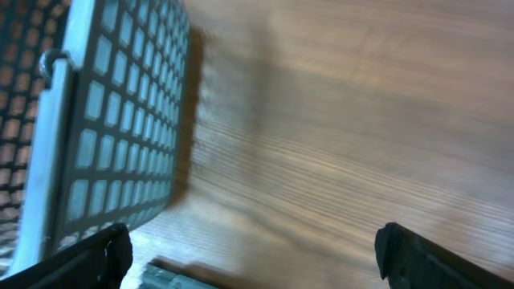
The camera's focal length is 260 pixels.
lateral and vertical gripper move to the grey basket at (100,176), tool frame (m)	0.124 to the left / 0.041 down
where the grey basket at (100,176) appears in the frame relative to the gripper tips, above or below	above
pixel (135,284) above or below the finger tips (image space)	below
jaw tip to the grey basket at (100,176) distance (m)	0.167
